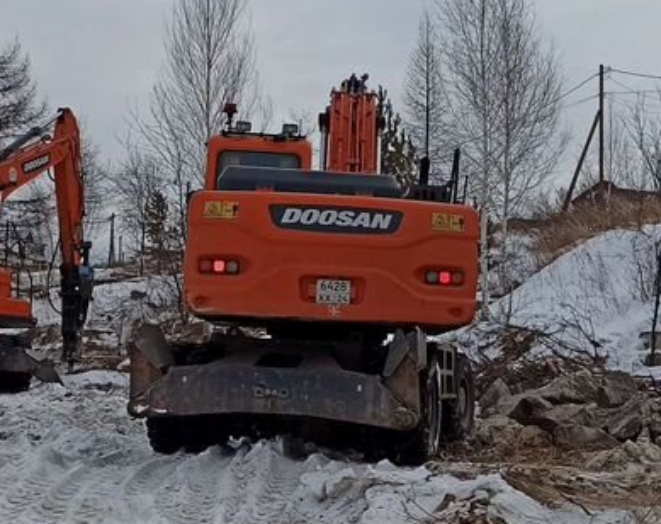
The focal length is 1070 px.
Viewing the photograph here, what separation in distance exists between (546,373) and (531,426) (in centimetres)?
466

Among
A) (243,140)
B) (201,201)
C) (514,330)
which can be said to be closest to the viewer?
(201,201)

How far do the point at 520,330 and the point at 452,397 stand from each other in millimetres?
8118

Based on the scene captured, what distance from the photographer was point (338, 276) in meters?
7.71

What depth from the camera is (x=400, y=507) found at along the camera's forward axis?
18.8 ft

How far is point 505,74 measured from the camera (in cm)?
2468

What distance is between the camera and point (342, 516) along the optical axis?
6.00m

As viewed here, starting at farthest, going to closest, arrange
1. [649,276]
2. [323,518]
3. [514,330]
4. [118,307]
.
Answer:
[118,307]
[649,276]
[514,330]
[323,518]

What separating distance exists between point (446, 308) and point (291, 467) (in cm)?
158

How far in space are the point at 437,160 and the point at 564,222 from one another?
398 cm

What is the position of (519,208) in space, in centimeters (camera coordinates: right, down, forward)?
(482, -138, 2793)

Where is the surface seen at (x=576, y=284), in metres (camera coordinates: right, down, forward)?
(5.09, 0.47, 22.70)

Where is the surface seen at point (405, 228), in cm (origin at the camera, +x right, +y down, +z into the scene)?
(53, -24, 773)

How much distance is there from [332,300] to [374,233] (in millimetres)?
566

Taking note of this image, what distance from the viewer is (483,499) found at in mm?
5610

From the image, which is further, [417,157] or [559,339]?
[417,157]

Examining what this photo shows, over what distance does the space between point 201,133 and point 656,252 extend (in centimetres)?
987

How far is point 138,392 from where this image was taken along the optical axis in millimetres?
8170

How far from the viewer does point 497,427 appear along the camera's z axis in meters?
10.1

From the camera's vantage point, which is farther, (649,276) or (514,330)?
(649,276)

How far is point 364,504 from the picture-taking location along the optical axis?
6031mm

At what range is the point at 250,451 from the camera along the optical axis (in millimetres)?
7964

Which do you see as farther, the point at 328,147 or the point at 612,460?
the point at 328,147
